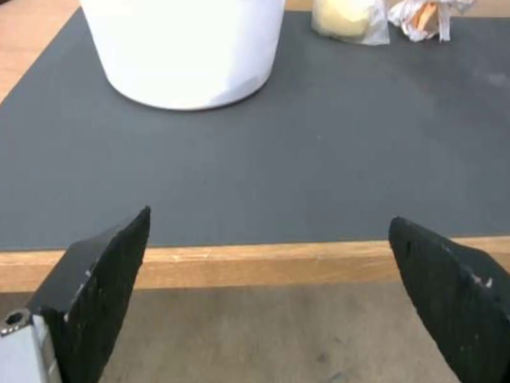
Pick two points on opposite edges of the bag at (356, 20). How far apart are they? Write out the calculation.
Real size ≈ 9.8 cm
Edges: (311, 20), (386, 20)
Size in the image = 386 - 311 = 75 px
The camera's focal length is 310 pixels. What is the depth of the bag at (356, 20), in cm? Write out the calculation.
Depth = focal length × real size / size in the image = 310 × 9.8 / 75 = 40.5 cm
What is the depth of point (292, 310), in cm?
118.1
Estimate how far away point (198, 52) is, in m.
0.262
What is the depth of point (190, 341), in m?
1.082
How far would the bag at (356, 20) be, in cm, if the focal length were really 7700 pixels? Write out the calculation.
Depth = focal length × real size / size in the image = 7700 × 9.8 / 75 = 1006.1 cm
